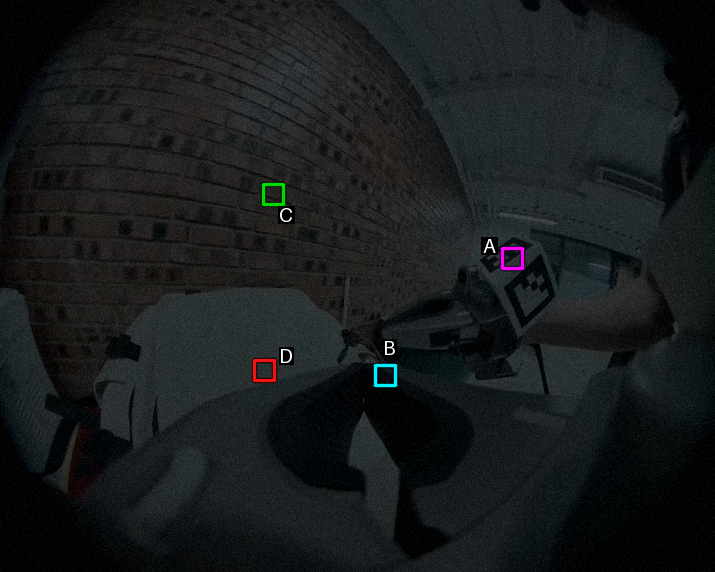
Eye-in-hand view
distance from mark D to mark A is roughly 29.2 cm
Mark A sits 12.5 cm from the camera.
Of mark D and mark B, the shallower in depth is mark B.
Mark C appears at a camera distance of 48.3 cm.
